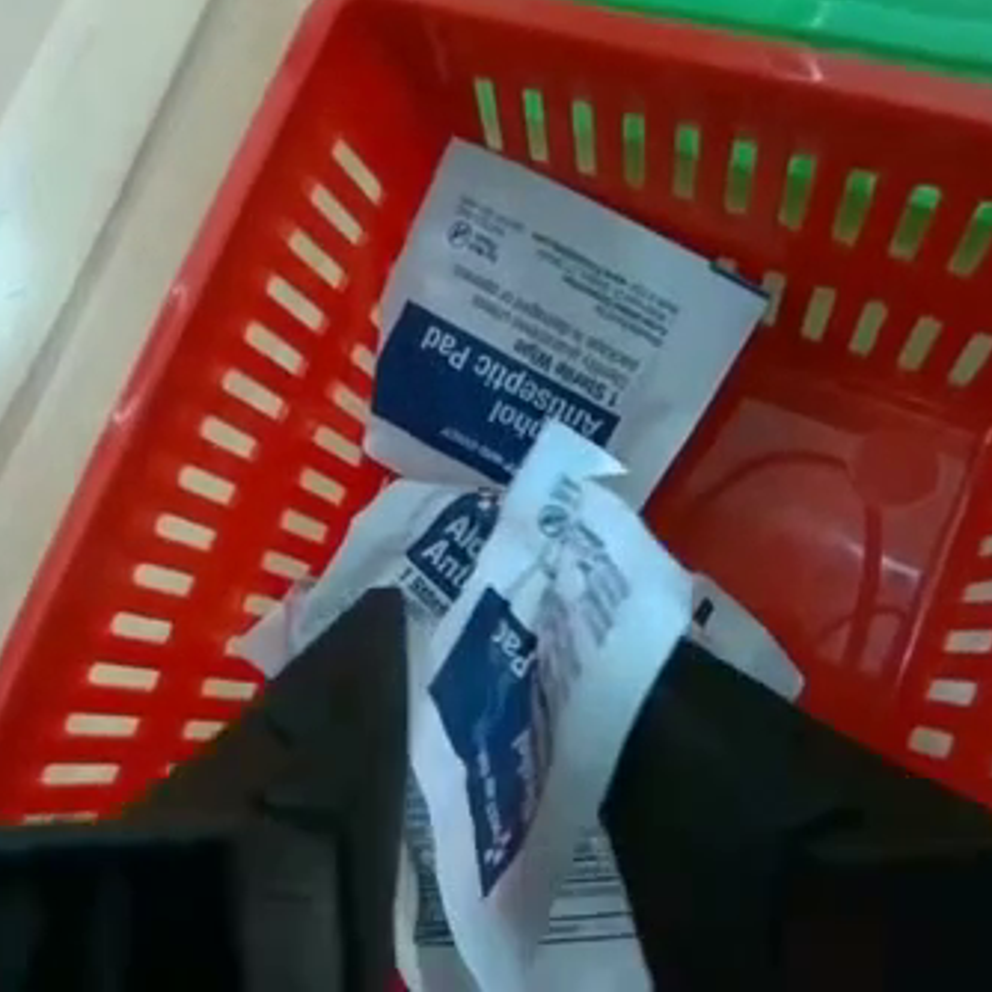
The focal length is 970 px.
Input: For the gripper to line up with the red bin near (200, 518), what vertical move in the tool frame is needed?
Output: Up 0.3 cm
Input: Would a 5 cm advance of the TCP along its approach vector fall short of the red bin near (200, 518)? True or false?
Output: False
Input: Is the red bin near (200, 518) located at the right of the gripper, in this picture? True or false?
Output: False
